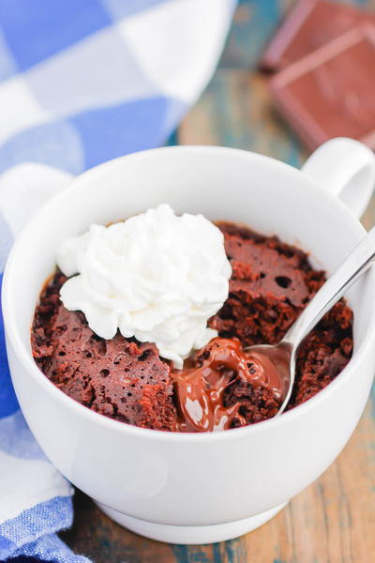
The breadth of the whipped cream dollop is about 1.9 inches.
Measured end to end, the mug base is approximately 1.9 inches.
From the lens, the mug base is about 13.6 inches away.
